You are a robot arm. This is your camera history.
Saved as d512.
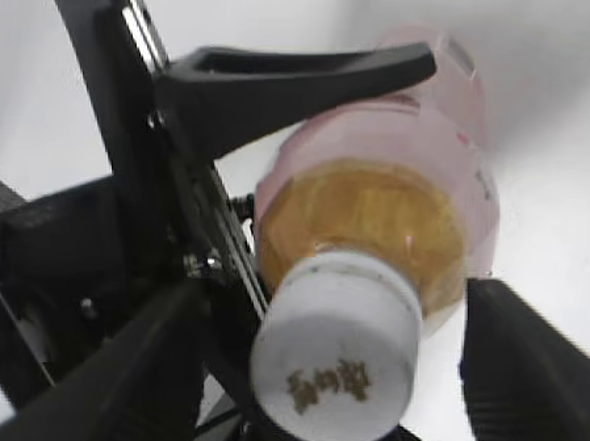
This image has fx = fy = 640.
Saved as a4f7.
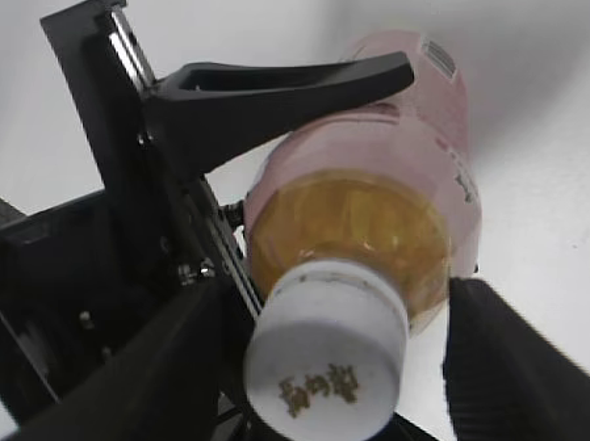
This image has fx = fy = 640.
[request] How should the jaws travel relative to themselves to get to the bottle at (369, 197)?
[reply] 0.8 centimeters right, 1.6 centimeters up and 2.4 centimeters forward
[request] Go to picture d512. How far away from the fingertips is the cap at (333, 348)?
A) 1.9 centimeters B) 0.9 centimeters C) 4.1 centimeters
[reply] A) 1.9 centimeters
